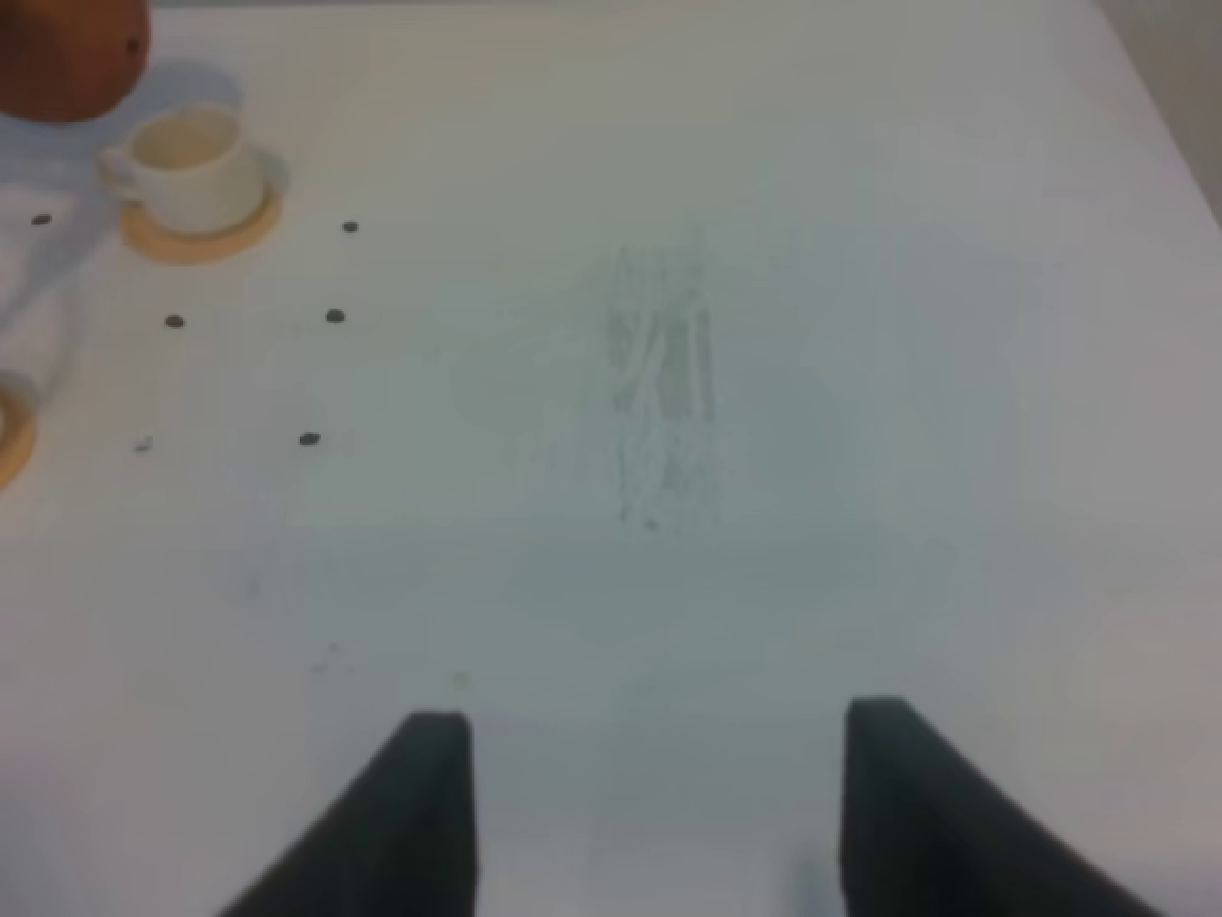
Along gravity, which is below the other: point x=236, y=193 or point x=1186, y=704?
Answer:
Point x=1186, y=704.
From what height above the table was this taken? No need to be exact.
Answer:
0.35 meters.
